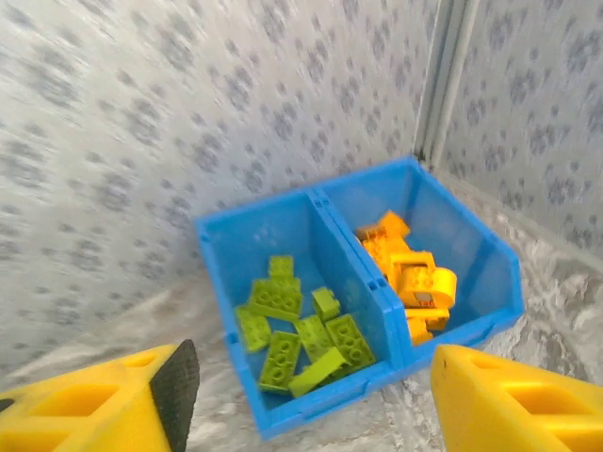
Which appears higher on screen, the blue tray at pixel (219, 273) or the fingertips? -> the blue tray at pixel (219, 273)
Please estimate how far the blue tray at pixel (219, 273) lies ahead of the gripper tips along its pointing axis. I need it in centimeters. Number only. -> 25.9
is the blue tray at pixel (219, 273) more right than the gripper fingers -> no
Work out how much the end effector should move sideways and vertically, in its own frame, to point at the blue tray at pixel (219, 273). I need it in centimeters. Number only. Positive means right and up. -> -9.6, -14.0
